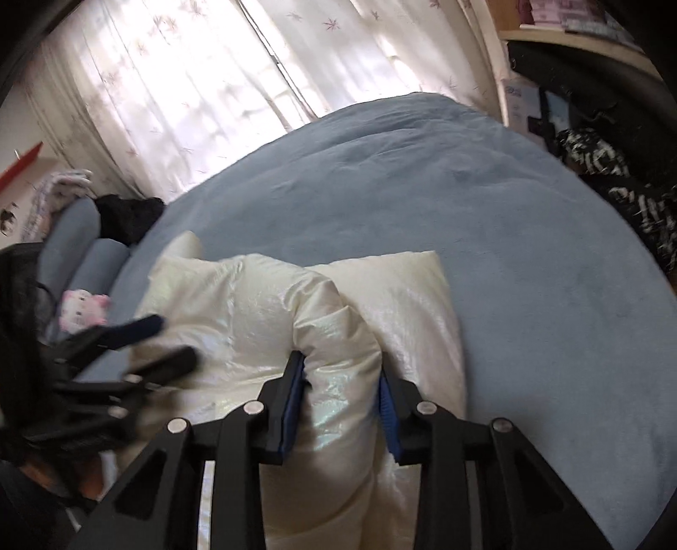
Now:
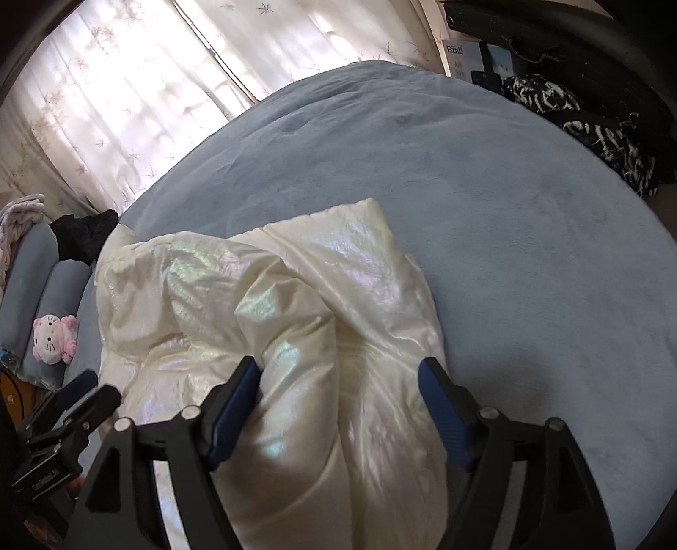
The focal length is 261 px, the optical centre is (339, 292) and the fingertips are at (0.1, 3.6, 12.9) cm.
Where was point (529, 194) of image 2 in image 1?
[565, 284]
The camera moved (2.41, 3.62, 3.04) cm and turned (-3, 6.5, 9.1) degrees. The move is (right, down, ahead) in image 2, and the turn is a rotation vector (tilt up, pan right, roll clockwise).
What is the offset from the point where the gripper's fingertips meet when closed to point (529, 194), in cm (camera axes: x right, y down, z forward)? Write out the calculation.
Same point in image 1: (565, 284)
Lens distortion: too large to triangulate
Depth ≈ 18.0 cm
Right of the camera ≈ 17.5 cm
Down from the camera ≈ -8.9 cm
Offset = (right, down, depth) − fingertips = (17.5, -8.9, 18.0) − (0.1, 3.6, 12.9) = (17.4, -12.5, 5.1) cm
Is that point where the fingertips would close? no
